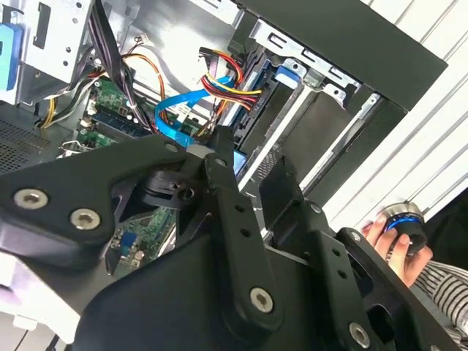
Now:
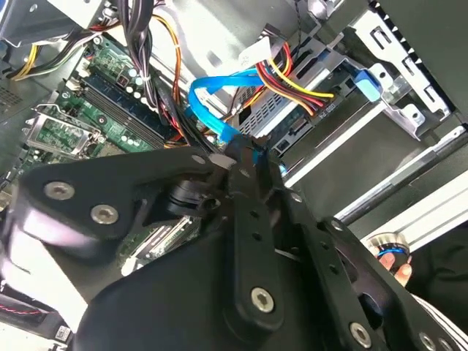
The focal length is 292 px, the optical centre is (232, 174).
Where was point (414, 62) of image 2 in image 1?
[312, 52]
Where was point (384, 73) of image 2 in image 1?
[296, 65]
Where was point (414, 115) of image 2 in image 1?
[336, 92]
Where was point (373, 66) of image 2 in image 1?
[284, 61]
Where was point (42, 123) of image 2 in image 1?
hidden
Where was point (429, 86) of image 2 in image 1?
[332, 68]
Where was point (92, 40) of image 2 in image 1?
[93, 84]
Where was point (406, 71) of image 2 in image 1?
[308, 60]
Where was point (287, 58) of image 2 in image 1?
[237, 70]
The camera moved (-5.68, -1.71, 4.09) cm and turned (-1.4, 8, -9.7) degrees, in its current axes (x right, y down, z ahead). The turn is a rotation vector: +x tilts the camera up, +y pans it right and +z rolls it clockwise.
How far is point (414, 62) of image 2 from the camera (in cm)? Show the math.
Same point in image 1: (312, 52)
Lens distortion: small
Corrected for the turn = (312, 52) rotated by (1.4, -8, 9.7) degrees = (290, 59)
Disparity in x = 290 − 414 = -124 px
Pixels from centre = 290 − 232 = 58 px
Depth = (focal length × move right − pixels from centre × move ahead) ÷ disparity = (292 × (-5.68) − 58 × 4.09) ÷ (-124) = (-1658.56 − 237.22) ÷ (-124) = -1895.78 ÷ (-124) = 15.3 cm
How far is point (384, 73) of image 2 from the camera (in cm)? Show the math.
Same point in image 1: (296, 65)
Lens distortion: small
Corrected for the turn = (296, 65) rotated by (1.4, -8, 9.7) degrees = (272, 68)
Disparity in x = 272 − 384 = -112 px
Pixels from centre = 272 − 232 = 40 px
Depth = (focal length × move right − pixels from centre × move ahead) ÷ disparity = (292 × (-5.68) − 40 × 4.09) ÷ (-112) = (-1658.56 − 163.6) ÷ (-112) = -1822.16 ÷ (-112) = 16.3 cm
